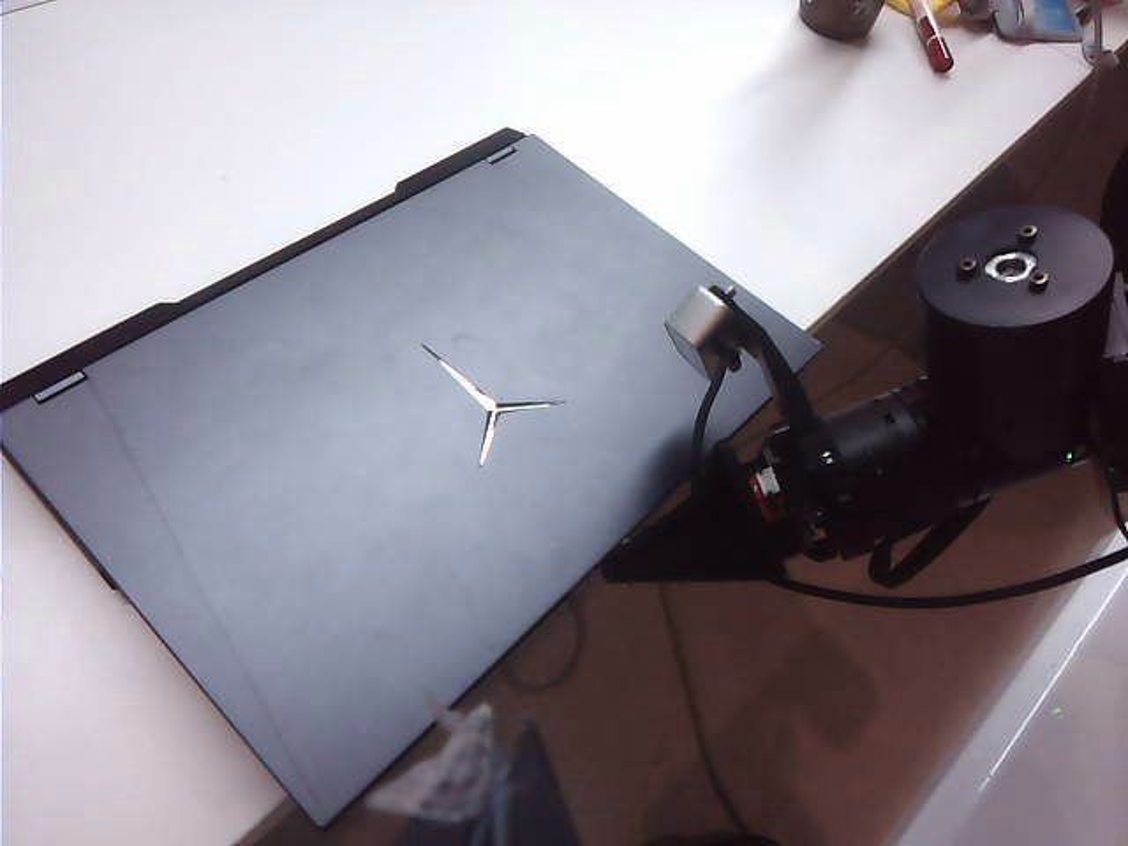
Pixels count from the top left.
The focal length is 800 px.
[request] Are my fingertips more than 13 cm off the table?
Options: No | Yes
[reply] Yes
